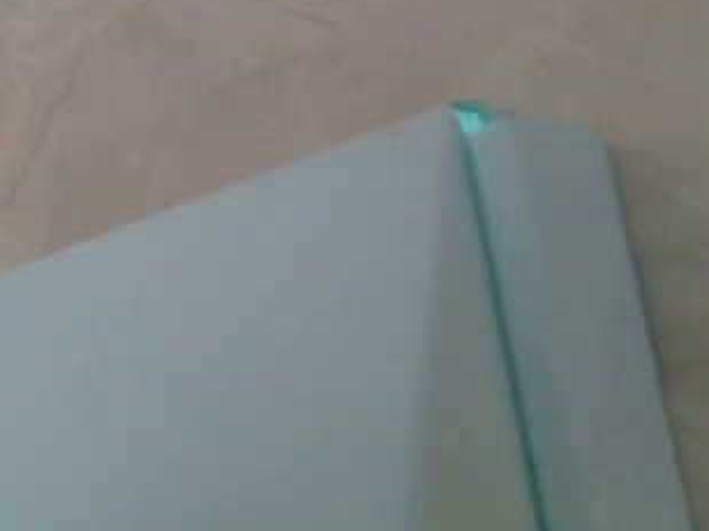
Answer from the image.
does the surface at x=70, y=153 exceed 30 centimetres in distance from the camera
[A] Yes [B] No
[B] No
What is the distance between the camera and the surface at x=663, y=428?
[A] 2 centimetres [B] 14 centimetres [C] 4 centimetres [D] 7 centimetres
[B] 14 centimetres
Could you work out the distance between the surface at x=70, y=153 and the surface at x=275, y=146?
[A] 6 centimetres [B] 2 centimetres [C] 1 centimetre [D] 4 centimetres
[A] 6 centimetres
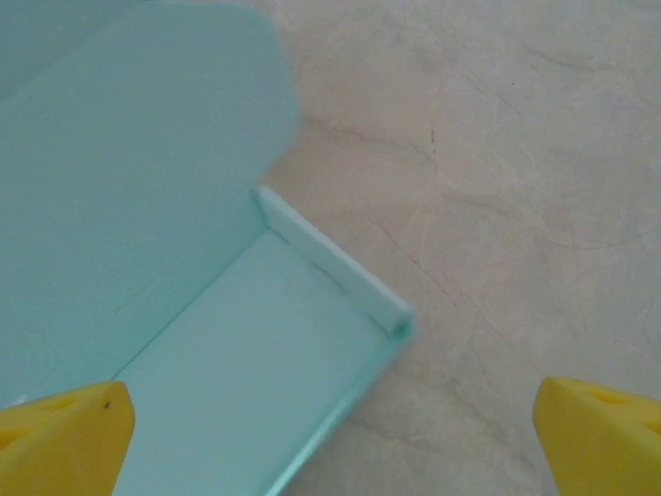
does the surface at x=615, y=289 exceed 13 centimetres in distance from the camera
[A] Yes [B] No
[A] Yes
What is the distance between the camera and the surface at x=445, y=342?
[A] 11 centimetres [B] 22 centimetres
[B] 22 centimetres
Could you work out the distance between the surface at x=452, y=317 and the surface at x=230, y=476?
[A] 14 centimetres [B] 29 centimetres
[A] 14 centimetres
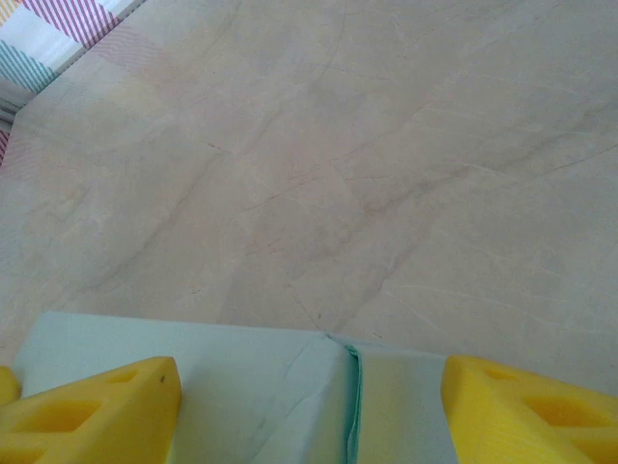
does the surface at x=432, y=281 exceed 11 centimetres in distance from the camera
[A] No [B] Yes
[B] Yes
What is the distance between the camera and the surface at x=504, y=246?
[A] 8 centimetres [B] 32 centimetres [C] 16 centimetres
[C] 16 centimetres
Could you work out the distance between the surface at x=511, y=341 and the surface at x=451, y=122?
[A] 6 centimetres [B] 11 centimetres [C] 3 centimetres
[B] 11 centimetres
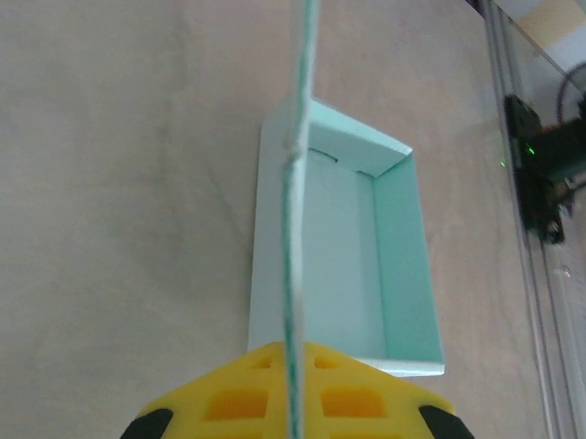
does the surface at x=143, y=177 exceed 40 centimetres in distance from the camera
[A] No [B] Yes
[A] No
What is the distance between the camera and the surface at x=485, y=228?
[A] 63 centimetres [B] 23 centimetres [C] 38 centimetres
[C] 38 centimetres
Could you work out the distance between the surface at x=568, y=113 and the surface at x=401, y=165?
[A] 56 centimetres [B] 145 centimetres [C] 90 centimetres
[A] 56 centimetres
